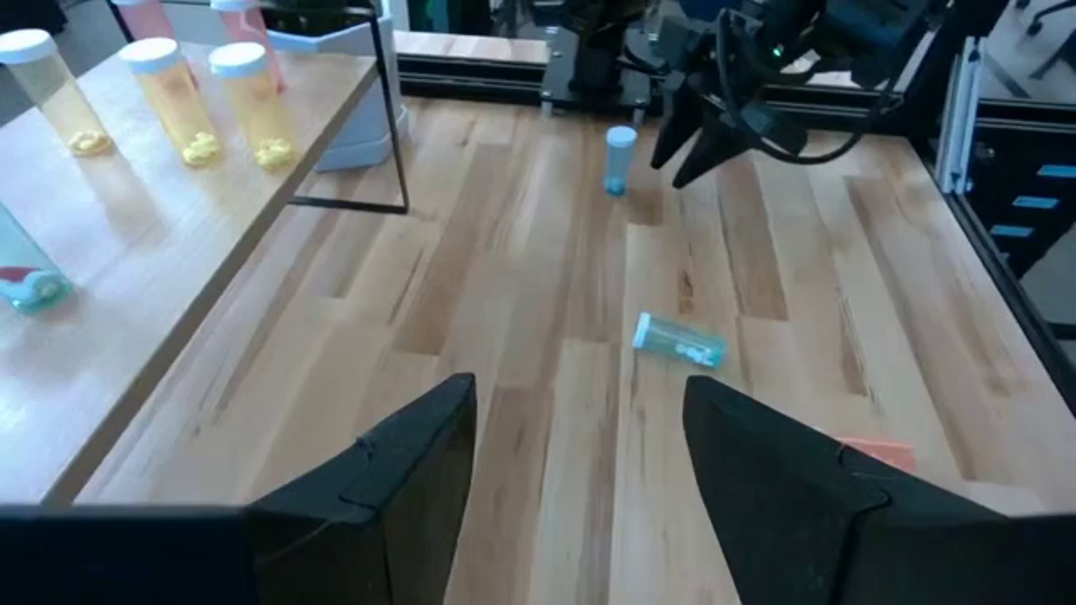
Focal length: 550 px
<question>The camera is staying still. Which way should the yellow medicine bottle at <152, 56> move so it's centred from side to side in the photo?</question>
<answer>Right.</answer>
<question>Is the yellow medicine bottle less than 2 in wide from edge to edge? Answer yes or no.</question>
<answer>Yes.</answer>
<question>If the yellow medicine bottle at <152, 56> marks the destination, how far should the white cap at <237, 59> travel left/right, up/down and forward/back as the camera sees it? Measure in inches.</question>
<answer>1.7 in to the left, 0.1 in up, 0.1 in forward.</answer>
